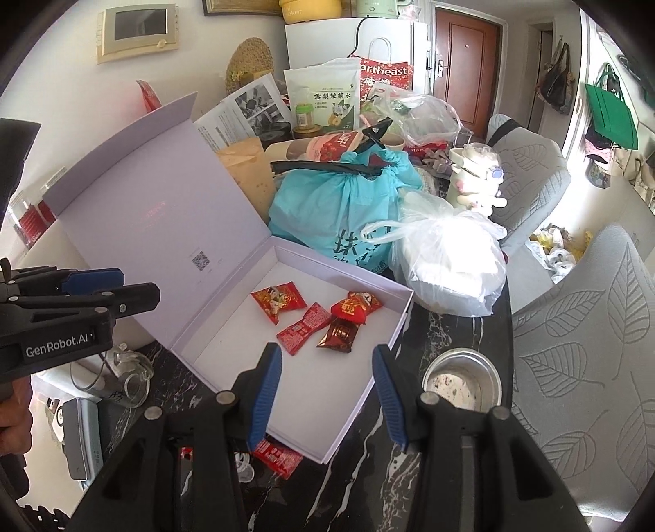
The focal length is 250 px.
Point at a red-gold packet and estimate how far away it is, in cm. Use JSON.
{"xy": [355, 306], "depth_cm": 32.5}
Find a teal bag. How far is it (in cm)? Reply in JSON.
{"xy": [344, 213], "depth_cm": 30.6}
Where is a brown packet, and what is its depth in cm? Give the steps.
Location: (338, 334)
Edges: (333, 350), (343, 319)
Apparent size = √((343 − 333)² + (350 − 319)²) = 33 px
Actual size ≈ 4.4 cm
Depth = focal length × actual size ÷ apparent size = 250 × 4.4 ÷ 33 = 33.3 cm
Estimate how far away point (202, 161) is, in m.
0.29
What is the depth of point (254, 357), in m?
0.32
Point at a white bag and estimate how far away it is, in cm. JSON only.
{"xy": [450, 266], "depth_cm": 29.1}
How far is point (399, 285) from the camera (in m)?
0.33
